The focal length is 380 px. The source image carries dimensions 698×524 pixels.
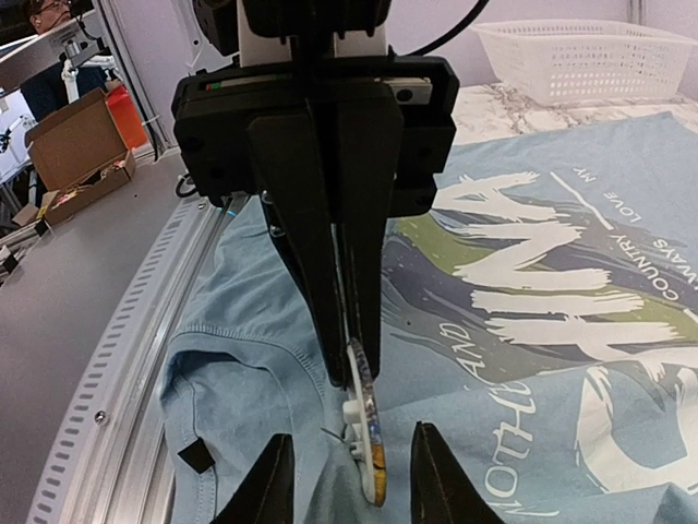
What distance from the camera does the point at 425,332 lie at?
0.689ft

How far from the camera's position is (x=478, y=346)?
19.6 centimetres

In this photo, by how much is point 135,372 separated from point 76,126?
25.67 inches

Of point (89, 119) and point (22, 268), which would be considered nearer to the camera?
point (22, 268)

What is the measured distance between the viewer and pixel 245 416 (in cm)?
19.1

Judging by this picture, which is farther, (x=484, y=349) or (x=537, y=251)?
(x=537, y=251)

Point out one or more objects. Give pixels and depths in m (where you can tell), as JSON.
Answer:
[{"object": "shirt", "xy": [545, 273], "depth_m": 0.224}, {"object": "brooch", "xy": [364, 437]}]

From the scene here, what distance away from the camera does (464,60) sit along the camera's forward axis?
60.3 centimetres

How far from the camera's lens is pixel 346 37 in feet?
0.361

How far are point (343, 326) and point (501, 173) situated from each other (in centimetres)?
29.6

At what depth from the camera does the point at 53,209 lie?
57.7 centimetres

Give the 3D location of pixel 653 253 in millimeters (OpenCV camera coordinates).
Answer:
(227, -4, 206)

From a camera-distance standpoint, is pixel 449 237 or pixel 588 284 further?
pixel 449 237

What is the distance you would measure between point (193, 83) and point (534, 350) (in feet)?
0.669

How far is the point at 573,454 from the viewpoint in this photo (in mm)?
121

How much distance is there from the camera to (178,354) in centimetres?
22.3

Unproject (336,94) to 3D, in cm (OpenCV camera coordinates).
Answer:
(-0.1, -5.0, 10.6)

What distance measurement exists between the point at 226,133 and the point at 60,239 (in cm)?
59.7
